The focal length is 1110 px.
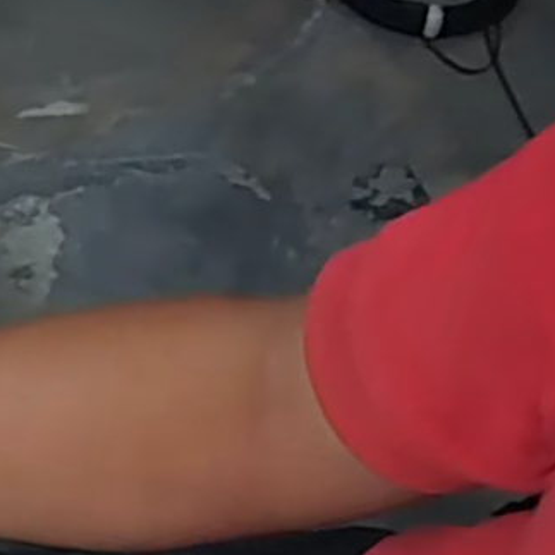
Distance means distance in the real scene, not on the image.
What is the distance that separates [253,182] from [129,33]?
0.33 metres

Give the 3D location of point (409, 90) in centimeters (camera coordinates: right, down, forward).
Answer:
(18.7, -26.7, 159.1)

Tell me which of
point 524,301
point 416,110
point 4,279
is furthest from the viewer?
point 416,110

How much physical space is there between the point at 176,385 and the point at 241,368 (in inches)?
1.05

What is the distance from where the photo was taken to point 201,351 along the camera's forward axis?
435 millimetres

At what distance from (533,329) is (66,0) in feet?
4.75

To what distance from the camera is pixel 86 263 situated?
4.631ft

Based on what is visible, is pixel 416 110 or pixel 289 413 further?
pixel 416 110

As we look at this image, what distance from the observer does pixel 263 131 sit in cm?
154.9

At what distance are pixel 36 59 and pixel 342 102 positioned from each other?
453 mm

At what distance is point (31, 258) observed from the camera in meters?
1.40

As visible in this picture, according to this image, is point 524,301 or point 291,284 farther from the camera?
point 291,284

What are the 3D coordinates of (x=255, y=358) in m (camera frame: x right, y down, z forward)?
(-0.009, 0.031, 0.438)

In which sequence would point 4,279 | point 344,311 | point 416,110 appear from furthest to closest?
point 416,110
point 4,279
point 344,311

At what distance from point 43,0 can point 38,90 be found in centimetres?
16.3

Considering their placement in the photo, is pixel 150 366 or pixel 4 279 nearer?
pixel 150 366

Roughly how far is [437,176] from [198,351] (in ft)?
3.57

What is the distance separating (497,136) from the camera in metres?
1.51

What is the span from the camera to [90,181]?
145.7cm

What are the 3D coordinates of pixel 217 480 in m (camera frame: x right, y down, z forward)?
(-0.023, 0.077, 0.428)

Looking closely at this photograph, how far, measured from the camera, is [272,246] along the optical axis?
1.45m

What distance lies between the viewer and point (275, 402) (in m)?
0.44

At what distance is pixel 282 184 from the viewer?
1.51 m
